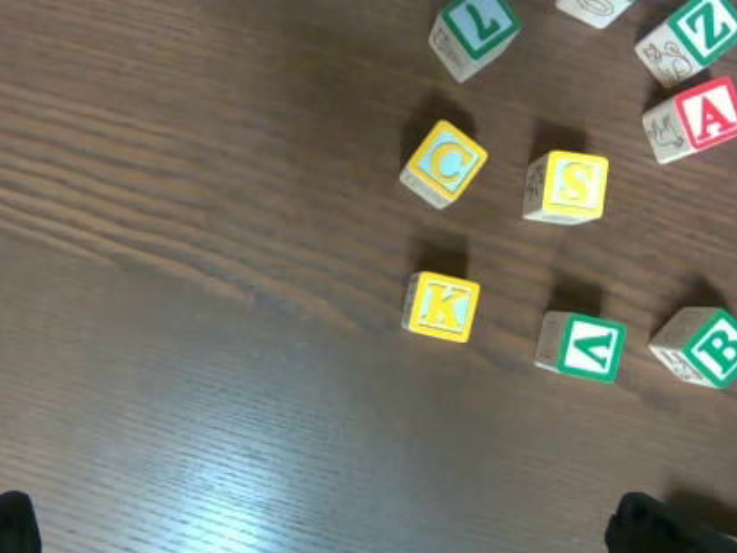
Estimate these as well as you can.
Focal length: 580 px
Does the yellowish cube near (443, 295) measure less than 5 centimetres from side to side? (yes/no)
Yes.
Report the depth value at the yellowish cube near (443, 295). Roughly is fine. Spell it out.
Twenty-nine centimetres.
